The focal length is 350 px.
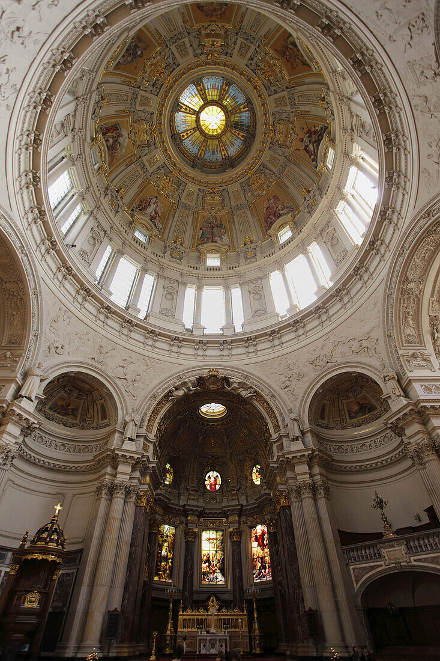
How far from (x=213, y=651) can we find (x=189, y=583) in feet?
16.6

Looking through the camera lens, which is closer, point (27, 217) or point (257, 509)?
point (27, 217)

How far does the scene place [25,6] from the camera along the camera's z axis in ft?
32.8

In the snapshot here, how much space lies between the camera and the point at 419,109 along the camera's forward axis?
12359mm

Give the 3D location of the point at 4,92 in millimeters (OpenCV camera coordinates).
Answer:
(-6740, -7425, 11062)

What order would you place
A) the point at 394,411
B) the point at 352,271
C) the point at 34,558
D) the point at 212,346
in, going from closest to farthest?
the point at 34,558, the point at 394,411, the point at 352,271, the point at 212,346

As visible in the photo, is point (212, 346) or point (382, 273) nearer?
point (382, 273)

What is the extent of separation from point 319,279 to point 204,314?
7738 mm

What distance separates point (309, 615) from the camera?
1225cm

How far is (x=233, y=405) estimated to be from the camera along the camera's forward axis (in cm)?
2081

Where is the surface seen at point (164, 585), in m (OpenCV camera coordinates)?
(-2.81, 12.96, 17.98)

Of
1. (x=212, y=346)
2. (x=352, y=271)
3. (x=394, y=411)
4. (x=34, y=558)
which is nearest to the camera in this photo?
(x=34, y=558)

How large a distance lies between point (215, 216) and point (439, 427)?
22.6 metres

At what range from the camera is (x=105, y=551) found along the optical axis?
1356 centimetres

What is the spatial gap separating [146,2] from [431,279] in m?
14.9

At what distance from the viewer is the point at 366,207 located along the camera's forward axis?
60.9 feet

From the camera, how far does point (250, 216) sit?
28453 mm

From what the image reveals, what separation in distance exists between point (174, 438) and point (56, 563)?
10.1 m

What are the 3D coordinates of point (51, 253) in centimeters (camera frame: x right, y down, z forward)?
(-759, -344, 1591)

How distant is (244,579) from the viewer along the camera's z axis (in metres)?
18.9

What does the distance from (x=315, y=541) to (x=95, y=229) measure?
19471 millimetres

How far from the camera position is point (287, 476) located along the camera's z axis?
51.3ft

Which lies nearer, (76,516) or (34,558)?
(34,558)
